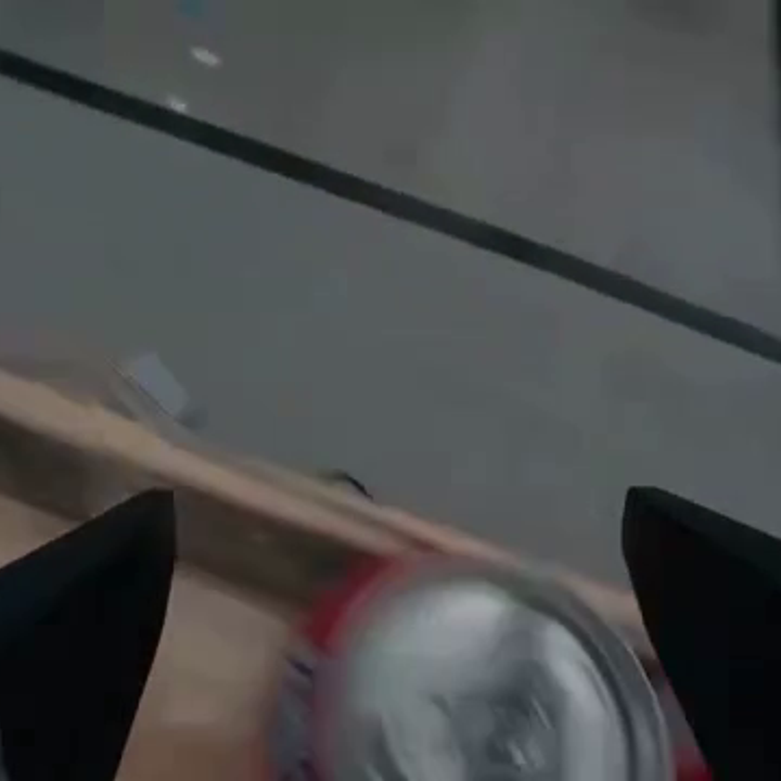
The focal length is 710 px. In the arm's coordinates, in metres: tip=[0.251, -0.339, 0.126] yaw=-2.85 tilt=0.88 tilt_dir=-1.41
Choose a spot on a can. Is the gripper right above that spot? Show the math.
Can: pixel (458, 680)
Where the gripper would land: (287, 654)
Gap right in the image: about 0.012 m
Gap up in the image: about -0.022 m
Image right, in the arm's axes = (cos(yaw), sin(yaw)) = (cos(-2.85), sin(-2.85)) = (-0.958, -0.287)
Image up, in the arm's axes = (-sin(yaw), cos(yaw)) = (0.287, -0.958)
Move = gap right * image right + gap up * image up = 0.012 * (-0.958, -0.287) + (-0.022) * (0.287, -0.958) = (-0.018, 0.018) m
Target = tip + move = (0.251, -0.339) + (-0.018, 0.018) = (0.233, -0.321) m
Distance to move = sqrt((-0.018)^2 + 0.018^2) = 0.025 m
Lined up (within 0.02 m)? 0.025 >= 0.02, so no
